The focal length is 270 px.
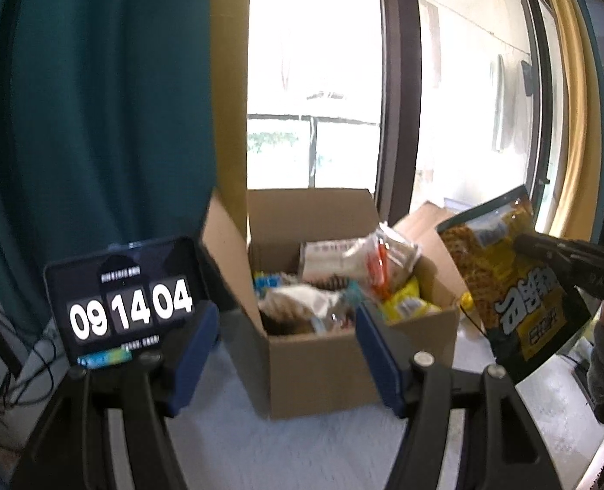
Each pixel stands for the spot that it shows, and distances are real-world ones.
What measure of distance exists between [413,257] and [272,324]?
0.25 metres

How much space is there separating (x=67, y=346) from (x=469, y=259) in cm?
48.5

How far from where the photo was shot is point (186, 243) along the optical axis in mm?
372

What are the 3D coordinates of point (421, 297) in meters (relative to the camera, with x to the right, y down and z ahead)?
(0.201, 0.088, 0.408)

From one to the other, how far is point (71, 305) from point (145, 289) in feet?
0.39

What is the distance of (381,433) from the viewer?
10.47 inches

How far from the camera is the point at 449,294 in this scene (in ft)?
1.13

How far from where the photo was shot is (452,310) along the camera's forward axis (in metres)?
0.31

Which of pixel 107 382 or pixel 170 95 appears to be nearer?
pixel 107 382

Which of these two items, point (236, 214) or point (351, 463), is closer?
point (351, 463)

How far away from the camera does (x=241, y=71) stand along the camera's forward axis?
29.9 centimetres

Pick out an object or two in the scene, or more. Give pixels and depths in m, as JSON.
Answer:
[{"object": "box", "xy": [329, 362], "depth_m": 0.271}]

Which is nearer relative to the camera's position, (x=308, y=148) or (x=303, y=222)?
(x=303, y=222)

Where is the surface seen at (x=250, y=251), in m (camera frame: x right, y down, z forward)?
(-0.091, 0.012, 0.461)

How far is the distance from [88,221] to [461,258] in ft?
1.49

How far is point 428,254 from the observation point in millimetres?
417

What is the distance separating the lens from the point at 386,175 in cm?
56.3

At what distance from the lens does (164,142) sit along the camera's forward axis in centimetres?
30.3
